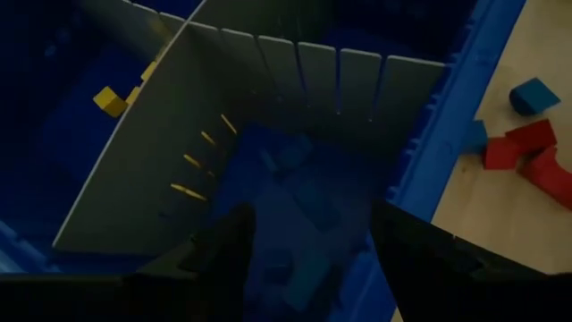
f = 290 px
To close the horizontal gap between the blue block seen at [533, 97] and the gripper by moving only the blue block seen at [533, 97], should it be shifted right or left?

Left.

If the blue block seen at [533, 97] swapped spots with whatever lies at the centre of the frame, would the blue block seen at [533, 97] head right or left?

Left.

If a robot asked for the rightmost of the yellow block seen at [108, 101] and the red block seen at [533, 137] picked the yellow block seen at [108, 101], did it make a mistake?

Yes.

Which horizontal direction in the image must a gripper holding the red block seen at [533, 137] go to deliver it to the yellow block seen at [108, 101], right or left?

Left.

